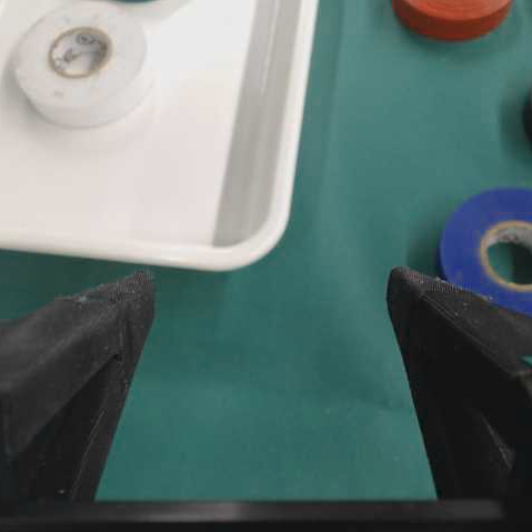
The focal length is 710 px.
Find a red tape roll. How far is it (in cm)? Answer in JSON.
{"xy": [437, 18], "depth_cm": 39.9}
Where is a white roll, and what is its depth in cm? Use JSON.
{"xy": [81, 60], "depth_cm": 40.3}
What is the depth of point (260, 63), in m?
0.41
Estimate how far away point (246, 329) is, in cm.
34.8
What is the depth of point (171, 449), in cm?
32.6
